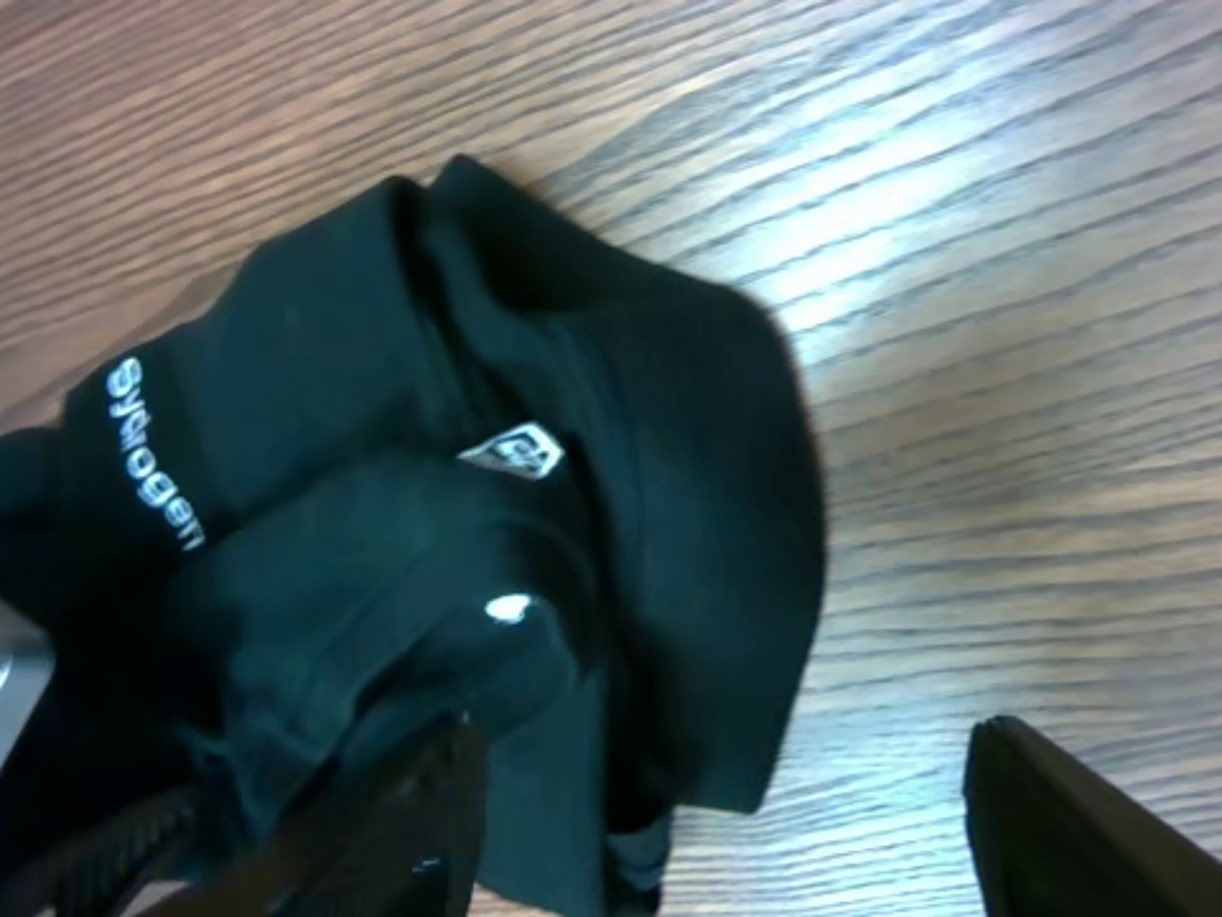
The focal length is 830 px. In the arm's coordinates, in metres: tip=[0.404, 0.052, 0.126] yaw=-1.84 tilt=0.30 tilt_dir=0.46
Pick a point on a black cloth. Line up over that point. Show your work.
Black cloth: at (253, 546)
Spot straight below the gripper: (825, 485)
Error right in the picture ≈ -0.150 m
Error up in the picture ≈ -0.016 m
Picture right, in the arm's axes = (cos(yaw), sin(yaw)) = (cos(-1.84), sin(-1.84)) = (-0.266, -0.964)
Picture up, in the arm's axes = (-sin(yaw), cos(yaw)) = (0.964, -0.266)
Move = error right × picture right + error up × picture up = -0.150 × (-0.266, -0.964) + (-0.016) × (0.964, -0.266) = (0.024, 0.149) m
Target = tip + move = (0.404, 0.052) + (0.024, 0.149) = (0.428, 0.201) m
Distance to move = √(0.024² + 0.149²) = 0.151 m
Lined up before the move (within 0.02 m)? 0.151 ≥ 0.02, so no
